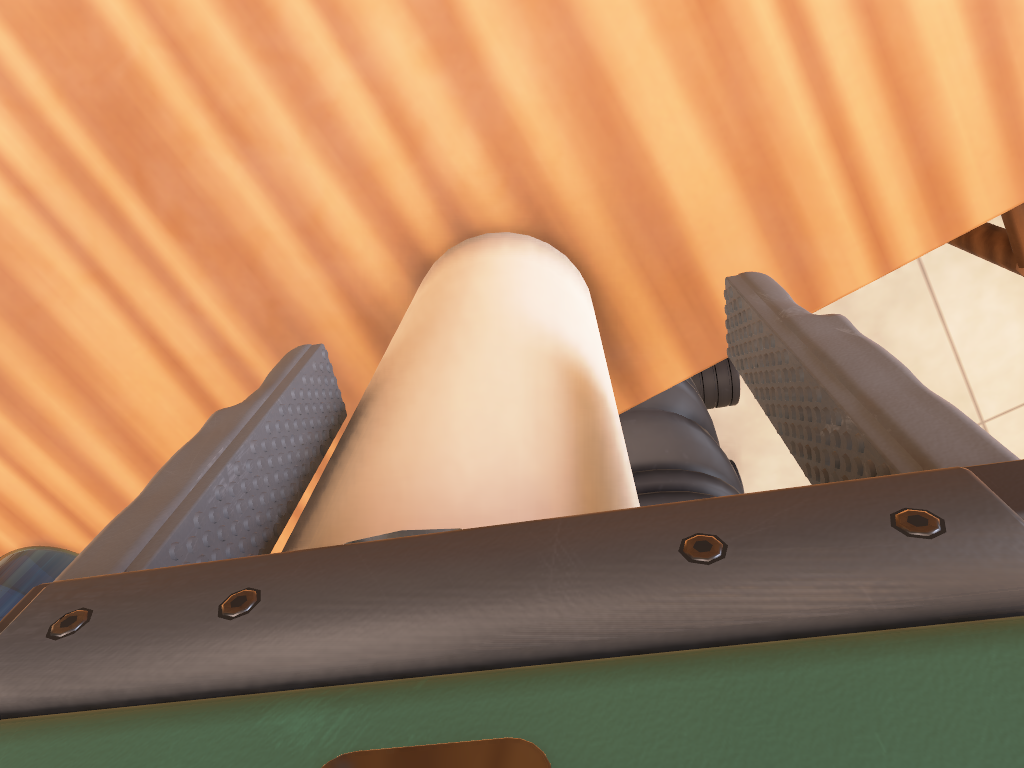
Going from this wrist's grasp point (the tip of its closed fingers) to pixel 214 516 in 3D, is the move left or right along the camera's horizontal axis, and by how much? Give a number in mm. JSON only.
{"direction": "left", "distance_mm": 58}

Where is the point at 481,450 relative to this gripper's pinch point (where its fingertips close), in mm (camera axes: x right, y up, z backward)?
(-10, -23, 49)

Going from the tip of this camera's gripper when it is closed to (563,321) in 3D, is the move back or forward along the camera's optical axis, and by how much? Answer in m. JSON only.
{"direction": "forward", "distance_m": 0.040}

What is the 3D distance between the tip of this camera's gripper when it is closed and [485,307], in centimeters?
3.6

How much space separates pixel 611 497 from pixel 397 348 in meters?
0.10

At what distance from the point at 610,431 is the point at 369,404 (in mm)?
66

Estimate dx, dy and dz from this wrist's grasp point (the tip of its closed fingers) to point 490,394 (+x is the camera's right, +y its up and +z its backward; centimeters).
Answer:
(-0.9, -1.2, 2.6)

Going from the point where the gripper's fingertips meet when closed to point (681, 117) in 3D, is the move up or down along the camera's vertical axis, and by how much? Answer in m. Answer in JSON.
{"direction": "up", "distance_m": 0.106}

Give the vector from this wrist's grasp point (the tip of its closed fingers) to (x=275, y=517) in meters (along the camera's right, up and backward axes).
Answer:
(-0.055, -0.039, 0.042)

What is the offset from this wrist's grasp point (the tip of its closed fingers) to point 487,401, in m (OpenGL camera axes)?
(-0.009, -0.014, 0.029)

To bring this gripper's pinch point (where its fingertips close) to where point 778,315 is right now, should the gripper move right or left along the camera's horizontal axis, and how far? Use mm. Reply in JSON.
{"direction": "right", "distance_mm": 54}

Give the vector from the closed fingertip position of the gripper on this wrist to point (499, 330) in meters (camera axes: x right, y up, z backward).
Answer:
(-0.007, 0.006, -0.012)

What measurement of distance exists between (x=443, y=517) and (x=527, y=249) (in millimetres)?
191

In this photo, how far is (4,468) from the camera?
381 millimetres

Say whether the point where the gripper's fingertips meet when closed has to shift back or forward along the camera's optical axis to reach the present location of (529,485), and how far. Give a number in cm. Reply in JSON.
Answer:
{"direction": "back", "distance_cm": 5.6}

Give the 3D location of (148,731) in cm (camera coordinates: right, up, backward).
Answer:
(-3.2, -3.1, -5.8)

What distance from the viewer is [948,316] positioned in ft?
3.57

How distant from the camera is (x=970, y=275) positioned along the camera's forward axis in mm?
1057

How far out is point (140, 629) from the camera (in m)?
0.07

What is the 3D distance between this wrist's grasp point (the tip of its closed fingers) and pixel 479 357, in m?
0.01
